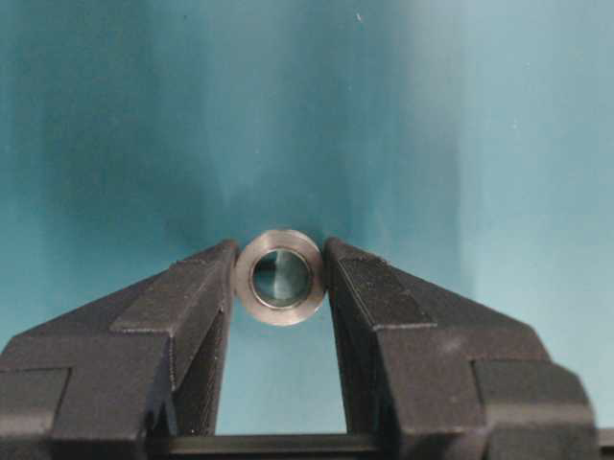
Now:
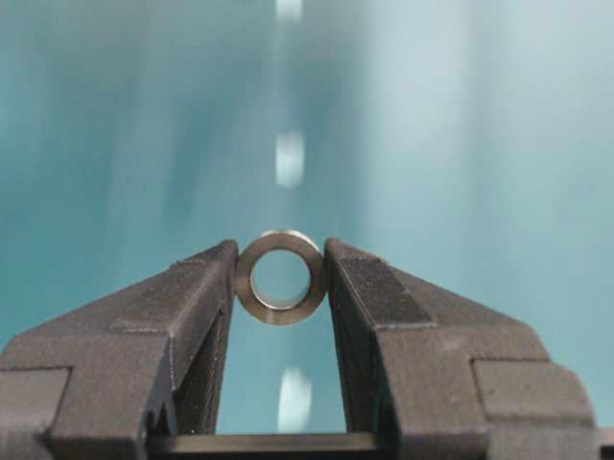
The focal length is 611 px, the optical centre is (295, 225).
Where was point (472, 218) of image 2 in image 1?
[587, 33]
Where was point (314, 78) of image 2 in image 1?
out of view
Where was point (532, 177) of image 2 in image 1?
out of view
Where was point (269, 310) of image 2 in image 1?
moved
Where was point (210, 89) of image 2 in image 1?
out of view
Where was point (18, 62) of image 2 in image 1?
out of view
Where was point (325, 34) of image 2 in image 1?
out of view
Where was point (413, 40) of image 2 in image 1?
out of view
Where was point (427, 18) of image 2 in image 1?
out of view
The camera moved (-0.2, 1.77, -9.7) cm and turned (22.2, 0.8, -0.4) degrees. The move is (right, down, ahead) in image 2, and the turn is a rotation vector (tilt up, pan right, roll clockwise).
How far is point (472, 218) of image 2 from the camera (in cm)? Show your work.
In image 1: (587, 33)
Lens distortion: small
Corrected for the turn = (587, 33) rotated by (-22.2, -0.8, 0.4) degrees = (565, 278)
Disparity in x = 565 - 472 = 93 px
Pixels from centre = 565 - 295 = 270 px
Depth = (focal length * move right - pixels from centre * move ahead) / disparity = (611 * (-0.2) - 270 * (-9.7)) / 93 = (-122.2 - (-2619)) / 93 = 2496.8 / 93 = 26.8 cm
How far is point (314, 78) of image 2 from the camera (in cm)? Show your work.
In image 1: out of view, so can't triangulate
Depth ~ 27.9 cm
